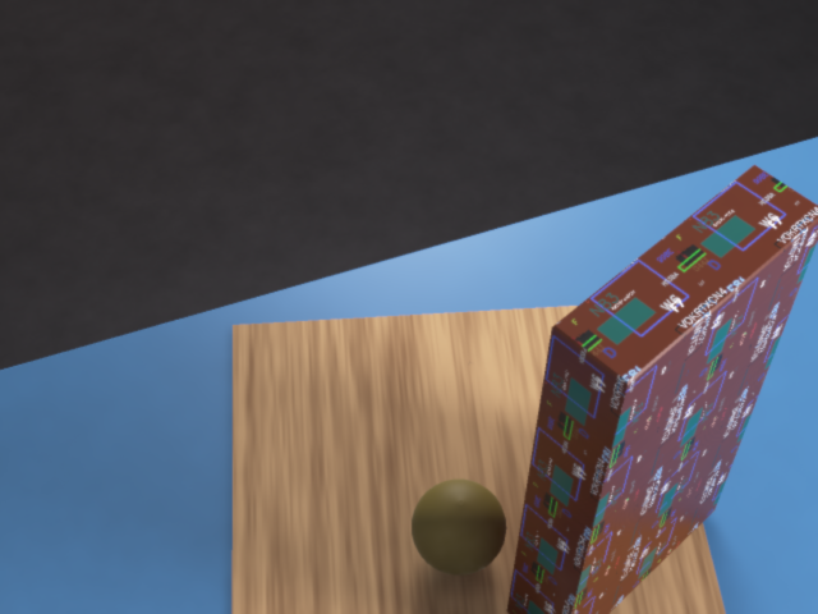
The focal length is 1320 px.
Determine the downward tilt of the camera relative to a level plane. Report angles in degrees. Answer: Approximately 51 degrees.
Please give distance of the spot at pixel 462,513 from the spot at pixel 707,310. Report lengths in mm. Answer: Approximately 182 mm.
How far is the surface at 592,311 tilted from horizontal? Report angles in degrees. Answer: Approximately 0 degrees.
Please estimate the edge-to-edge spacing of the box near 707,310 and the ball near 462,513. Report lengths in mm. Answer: Approximately 16 mm.
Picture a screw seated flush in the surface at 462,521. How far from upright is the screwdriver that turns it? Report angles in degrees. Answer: Approximately 23 degrees.
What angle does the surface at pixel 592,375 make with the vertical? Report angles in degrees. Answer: Approximately 0 degrees.
